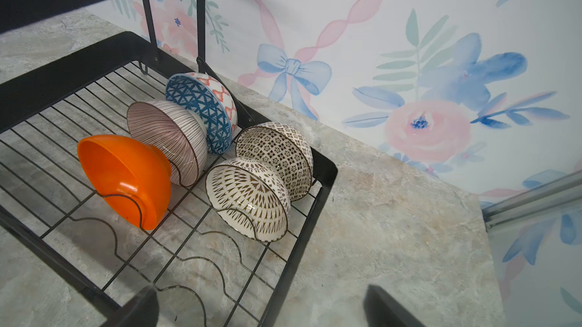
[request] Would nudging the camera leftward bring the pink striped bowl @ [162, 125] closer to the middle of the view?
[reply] yes
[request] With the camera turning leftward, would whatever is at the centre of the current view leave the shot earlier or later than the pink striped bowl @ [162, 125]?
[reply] earlier
